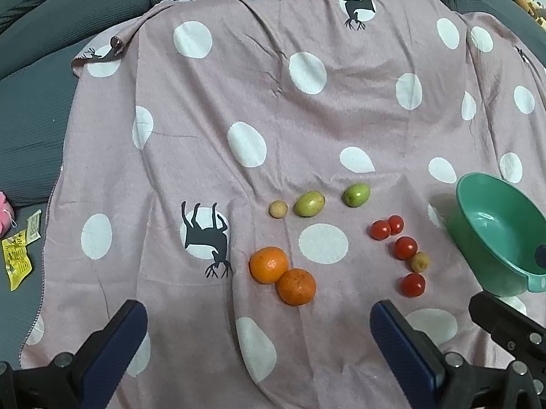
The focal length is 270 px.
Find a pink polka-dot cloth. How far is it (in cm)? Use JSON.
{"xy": [233, 100], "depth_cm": 37.9}
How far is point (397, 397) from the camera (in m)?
0.192
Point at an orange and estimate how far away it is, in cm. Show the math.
Pixel: (296, 287)
Edge pixels: (283, 301), (310, 273)
Size in pixels = sqrt((310 - 283)^2 + (301 - 273)^2) = 39 px
True size: about 4.3 cm
Distance = focal length * true size / size in pixels = 270 * 4.3 / 39 = 29.8 cm
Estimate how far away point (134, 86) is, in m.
0.349
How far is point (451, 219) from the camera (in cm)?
30.9
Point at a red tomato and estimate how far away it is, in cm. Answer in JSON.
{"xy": [413, 284], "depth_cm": 27.5}
